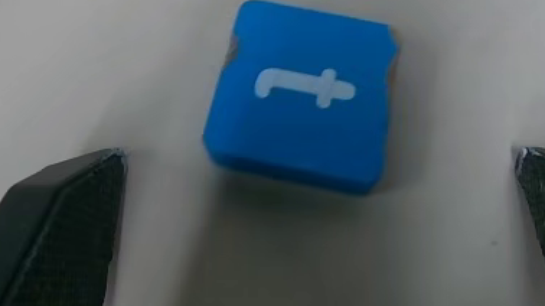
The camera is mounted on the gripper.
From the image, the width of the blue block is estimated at 0.029 m.
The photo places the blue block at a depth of 0.094 m.
